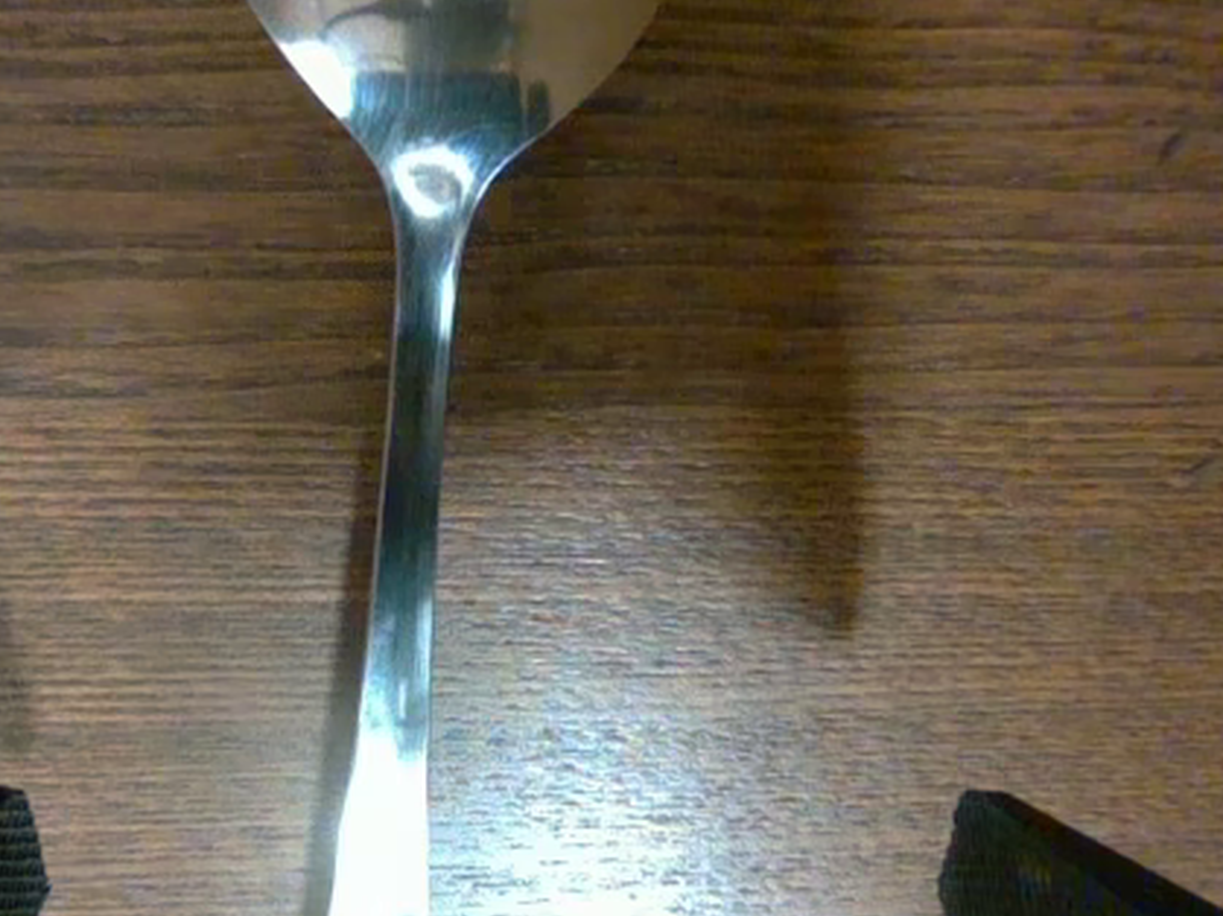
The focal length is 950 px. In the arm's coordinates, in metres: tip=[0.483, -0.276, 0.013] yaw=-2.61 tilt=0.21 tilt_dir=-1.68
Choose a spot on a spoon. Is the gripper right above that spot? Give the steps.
Spoon: pixel (448, 56)
Spot straight below the gripper: (462, 747)
Error right in the picture ≈ -0.002 m
Error up in the picture ≈ 0.073 m
Picture right, in the arm's axes = (cos(yaw), sin(yaw)) = (cos(-2.61), sin(-2.61)) = (-0.862, -0.507)
Picture up, in the arm's axes = (-sin(yaw), cos(yaw)) = (0.507, -0.862)
Move = error right × picture right + error up × picture up = -0.002 × (-0.862, -0.507) + 0.073 × (0.507, -0.862) = (0.039, -0.062) m
Target = tip + move = (0.483, -0.276) + (0.039, -0.062) = (0.522, -0.338) m
Length of the move = √(0.039² + (-0.062)²) = 0.073 m
Lined up (within 0.02 m)? 0.073 ≥ 0.02, so no
